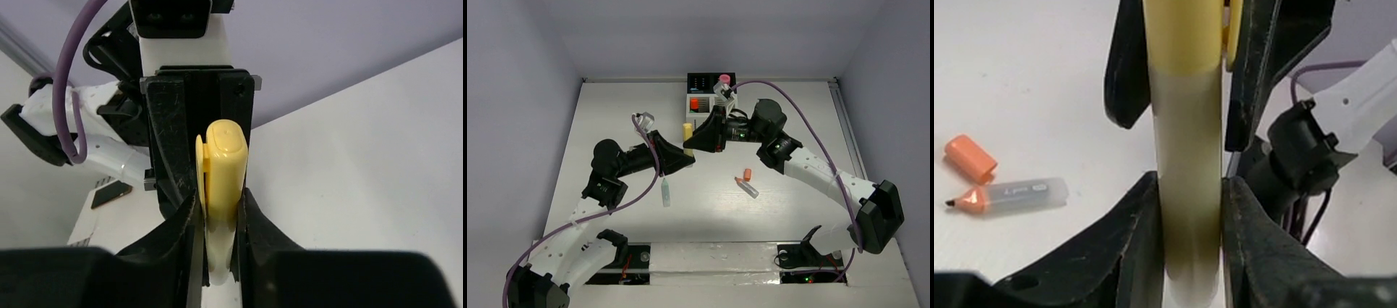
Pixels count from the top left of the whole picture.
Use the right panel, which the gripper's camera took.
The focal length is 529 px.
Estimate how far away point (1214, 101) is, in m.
0.108
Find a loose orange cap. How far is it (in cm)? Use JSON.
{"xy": [972, 156], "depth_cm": 43.7}
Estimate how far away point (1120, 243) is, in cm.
9.3
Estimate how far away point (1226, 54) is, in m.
0.108
